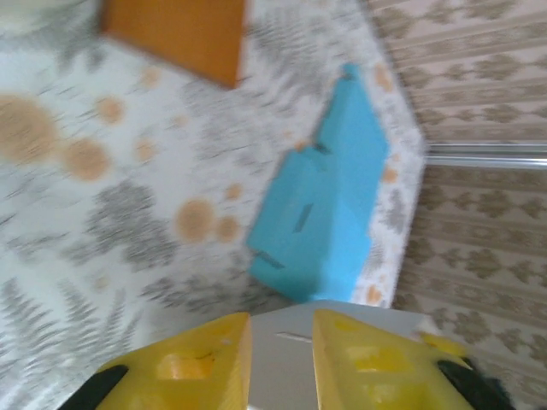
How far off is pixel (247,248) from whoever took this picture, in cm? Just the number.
36.4

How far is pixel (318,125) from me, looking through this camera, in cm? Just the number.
44.3

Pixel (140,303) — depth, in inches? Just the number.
10.8

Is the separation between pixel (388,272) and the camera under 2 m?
yes

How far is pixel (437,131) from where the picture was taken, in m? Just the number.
0.792

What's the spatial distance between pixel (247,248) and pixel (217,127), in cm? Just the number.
13.3

